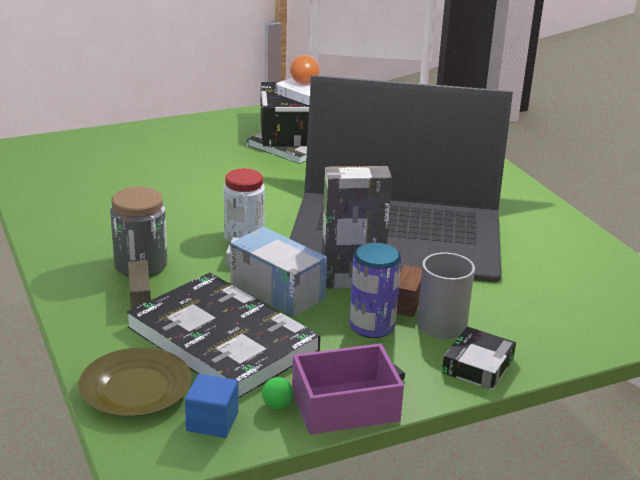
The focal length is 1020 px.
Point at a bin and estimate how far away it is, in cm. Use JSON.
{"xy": [346, 377], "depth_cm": 133.1}
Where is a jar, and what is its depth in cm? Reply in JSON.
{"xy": [138, 229], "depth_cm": 150.3}
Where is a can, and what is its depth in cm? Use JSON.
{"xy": [374, 290], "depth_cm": 139.0}
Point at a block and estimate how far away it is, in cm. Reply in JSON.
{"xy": [409, 290], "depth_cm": 146.4}
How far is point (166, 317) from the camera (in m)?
1.414
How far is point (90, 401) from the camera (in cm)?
126.6
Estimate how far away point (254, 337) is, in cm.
137.9
